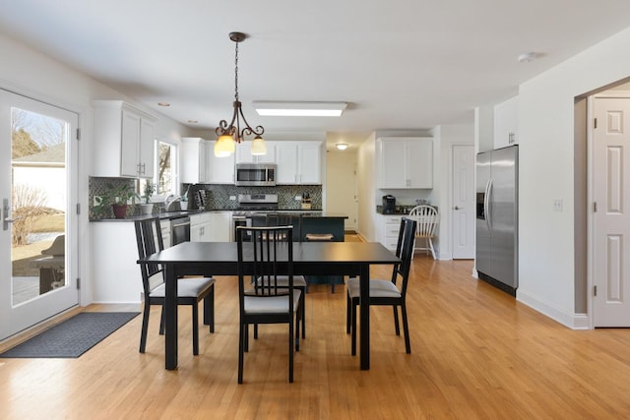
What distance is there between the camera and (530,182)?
396cm

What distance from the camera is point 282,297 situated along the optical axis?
2498mm

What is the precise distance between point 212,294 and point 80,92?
8.18 feet

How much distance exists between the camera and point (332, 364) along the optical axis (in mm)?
2582

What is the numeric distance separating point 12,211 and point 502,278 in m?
4.92

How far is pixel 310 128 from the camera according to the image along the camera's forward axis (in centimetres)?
689

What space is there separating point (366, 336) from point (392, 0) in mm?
2152

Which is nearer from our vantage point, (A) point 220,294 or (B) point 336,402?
(B) point 336,402

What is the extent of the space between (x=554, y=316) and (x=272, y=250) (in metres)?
2.72

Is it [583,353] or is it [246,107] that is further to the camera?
[246,107]

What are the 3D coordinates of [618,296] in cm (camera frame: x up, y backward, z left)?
(-75, -332, -264)

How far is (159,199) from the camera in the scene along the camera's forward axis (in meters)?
5.73

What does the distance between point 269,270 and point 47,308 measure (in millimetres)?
2425

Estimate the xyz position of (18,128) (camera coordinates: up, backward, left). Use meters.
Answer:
(0.67, -3.11, 2.42)

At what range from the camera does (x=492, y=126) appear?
525 cm

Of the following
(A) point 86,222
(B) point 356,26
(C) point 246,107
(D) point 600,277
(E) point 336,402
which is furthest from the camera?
(C) point 246,107

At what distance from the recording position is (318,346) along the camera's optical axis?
2887mm

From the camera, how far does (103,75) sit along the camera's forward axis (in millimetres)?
3945

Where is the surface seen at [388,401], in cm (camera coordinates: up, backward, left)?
(-106, -212, -41)

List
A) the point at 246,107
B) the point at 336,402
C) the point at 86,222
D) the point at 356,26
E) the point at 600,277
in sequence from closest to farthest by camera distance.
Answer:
the point at 336,402 < the point at 356,26 < the point at 600,277 < the point at 86,222 < the point at 246,107

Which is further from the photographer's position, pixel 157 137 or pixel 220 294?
pixel 157 137

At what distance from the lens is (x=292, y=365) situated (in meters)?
2.30

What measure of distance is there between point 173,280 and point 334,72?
2.53m
